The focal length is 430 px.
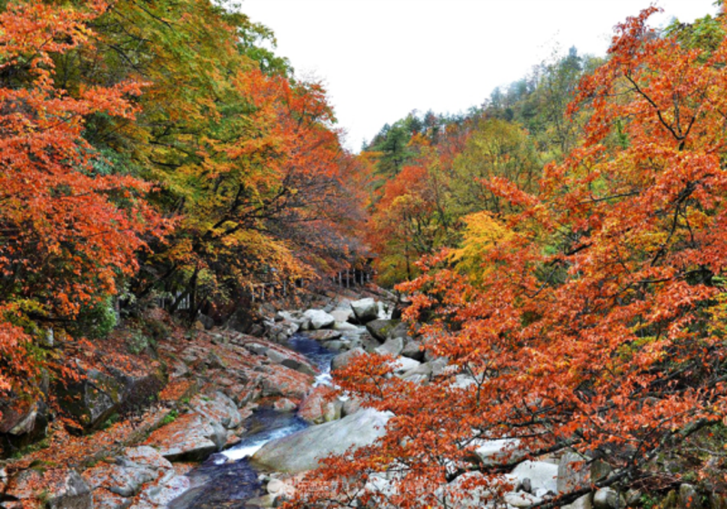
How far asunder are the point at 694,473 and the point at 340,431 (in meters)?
7.00

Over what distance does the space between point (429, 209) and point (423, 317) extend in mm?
5672

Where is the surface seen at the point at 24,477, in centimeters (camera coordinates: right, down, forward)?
(-505, 332, 641)

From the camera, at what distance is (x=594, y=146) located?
561cm

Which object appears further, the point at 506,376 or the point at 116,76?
the point at 116,76

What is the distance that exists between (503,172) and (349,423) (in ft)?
45.4

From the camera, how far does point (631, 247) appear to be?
228 inches

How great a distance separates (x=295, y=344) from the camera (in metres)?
24.4

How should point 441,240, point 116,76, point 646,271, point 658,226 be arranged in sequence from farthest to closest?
1. point 441,240
2. point 116,76
3. point 658,226
4. point 646,271

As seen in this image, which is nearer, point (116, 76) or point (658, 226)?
point (658, 226)

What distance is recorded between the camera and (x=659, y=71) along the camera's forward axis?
20.3 ft

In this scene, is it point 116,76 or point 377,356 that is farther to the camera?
point 116,76

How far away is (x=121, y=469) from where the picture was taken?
811 centimetres

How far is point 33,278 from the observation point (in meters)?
7.46

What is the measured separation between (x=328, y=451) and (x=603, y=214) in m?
7.32

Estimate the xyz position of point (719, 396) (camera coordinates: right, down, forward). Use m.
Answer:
(3.20, 1.28, 3.88)

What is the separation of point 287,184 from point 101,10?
7.56 meters

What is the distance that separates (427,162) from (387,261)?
24.7 ft

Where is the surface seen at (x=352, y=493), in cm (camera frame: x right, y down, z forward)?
(-19, 418, 756)

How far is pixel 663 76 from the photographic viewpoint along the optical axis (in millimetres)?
5039

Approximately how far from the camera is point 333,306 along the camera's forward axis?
35844 millimetres

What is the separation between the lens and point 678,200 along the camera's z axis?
14.5 feet

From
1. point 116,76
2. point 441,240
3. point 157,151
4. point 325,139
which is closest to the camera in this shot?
point 116,76
